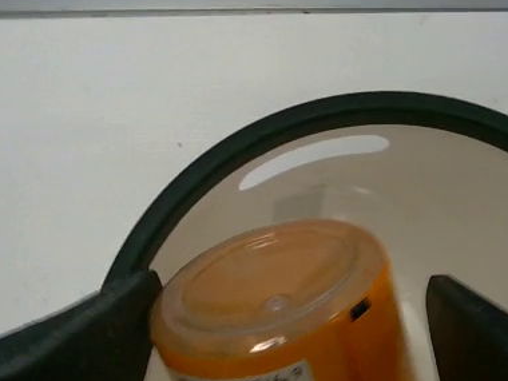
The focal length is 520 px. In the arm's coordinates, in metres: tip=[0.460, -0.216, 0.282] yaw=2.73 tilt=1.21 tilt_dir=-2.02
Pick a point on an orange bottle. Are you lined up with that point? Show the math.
Orange bottle: pixel (278, 332)
Where the gripper would land if lowered vertically: (274, 354)
Offset right in the picture ≈ -0.004 m
Offset up in the picture ≈ -0.017 m, after correcting for the viewing angle (in raw pixels, the point is above the landing spot)
Picture right, in the arm's axes = (cos(yaw), sin(yaw)) = (cos(2.73), sin(2.73)) = (-0.916, 0.400)
Picture up, in the arm's axes = (-sin(yaw), cos(yaw)) = (-0.400, -0.916)
Move = offset right × picture right + offset up × picture up = -0.004 × (-0.916, 0.400) + (-0.017) × (-0.400, -0.916) = (0.010, 0.014) m
Target = tip + move = (0.460, -0.216) + (0.010, 0.014) = (0.470, -0.202) m
Length of the move = √(0.010² + 0.014²) = 0.017 m
Lined up (within 0.02 m)? 0.017 < 0.02, so yes
